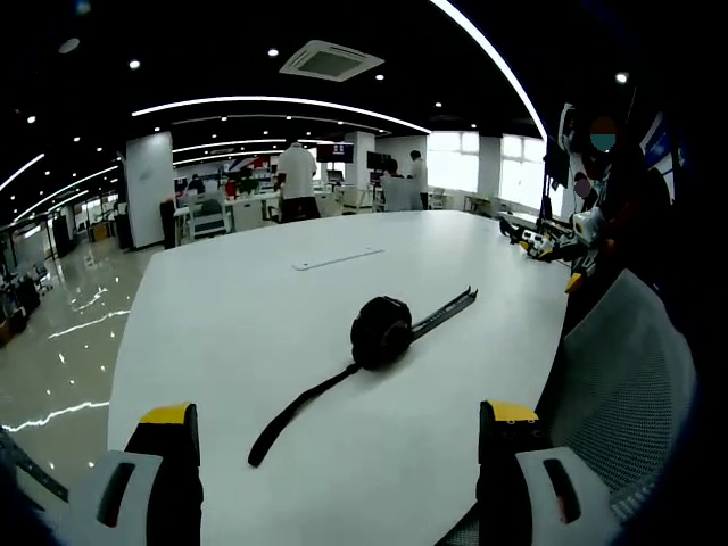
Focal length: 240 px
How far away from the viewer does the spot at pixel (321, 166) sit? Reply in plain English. The depth of the spot at pixel (321, 166) is 592.7 cm.
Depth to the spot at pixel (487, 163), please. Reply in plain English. Along the camera's viewing axis, the spot at pixel (487, 163) is 499.4 cm out.
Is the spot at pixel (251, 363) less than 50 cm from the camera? Yes
